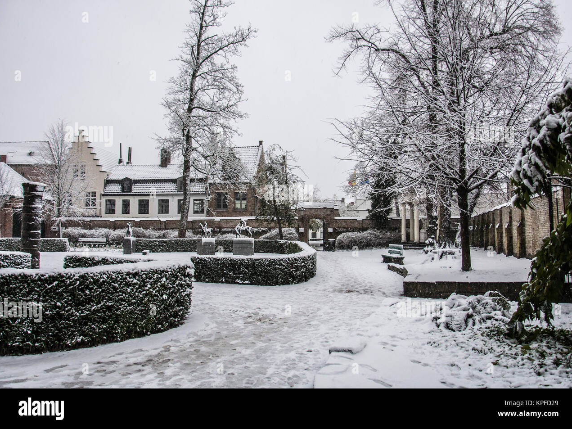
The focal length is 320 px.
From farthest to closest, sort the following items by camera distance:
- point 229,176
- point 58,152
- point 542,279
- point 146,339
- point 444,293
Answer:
point 58,152
point 229,176
point 444,293
point 146,339
point 542,279

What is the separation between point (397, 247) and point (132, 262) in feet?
42.4

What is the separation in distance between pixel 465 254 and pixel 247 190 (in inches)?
1014

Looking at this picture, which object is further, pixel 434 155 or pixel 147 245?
pixel 147 245

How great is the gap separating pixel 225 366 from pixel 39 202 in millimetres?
8028

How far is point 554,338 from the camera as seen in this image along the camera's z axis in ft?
12.4

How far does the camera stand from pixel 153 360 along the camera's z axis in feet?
13.8

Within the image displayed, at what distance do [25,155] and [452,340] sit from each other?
169 feet

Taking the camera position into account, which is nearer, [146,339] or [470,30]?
[146,339]

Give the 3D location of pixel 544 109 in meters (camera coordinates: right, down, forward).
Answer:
(2.45, -1.00, 2.99)

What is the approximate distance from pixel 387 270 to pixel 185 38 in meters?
18.6

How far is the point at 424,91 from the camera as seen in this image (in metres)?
8.51

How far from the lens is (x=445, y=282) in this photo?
300 inches

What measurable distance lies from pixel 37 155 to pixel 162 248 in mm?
29534

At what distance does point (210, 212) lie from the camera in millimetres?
33531

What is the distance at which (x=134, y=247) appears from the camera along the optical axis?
1989 cm

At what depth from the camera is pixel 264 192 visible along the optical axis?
23.3m

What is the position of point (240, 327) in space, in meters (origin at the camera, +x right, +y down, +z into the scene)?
(-0.86, 2.11, 5.91)

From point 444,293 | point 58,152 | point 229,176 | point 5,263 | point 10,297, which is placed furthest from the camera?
point 58,152

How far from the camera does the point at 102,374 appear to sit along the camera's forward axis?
3733 millimetres

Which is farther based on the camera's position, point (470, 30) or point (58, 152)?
point (58, 152)

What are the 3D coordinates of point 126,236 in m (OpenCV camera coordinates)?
(-12.84, 1.74, 25.51)

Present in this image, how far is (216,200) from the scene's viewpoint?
33777 millimetres
